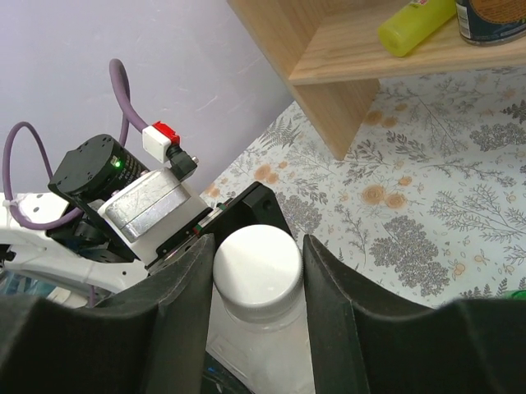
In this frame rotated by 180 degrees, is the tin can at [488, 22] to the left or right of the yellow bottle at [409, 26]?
left
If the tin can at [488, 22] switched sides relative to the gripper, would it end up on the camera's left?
yes
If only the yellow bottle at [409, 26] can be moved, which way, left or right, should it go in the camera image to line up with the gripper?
left
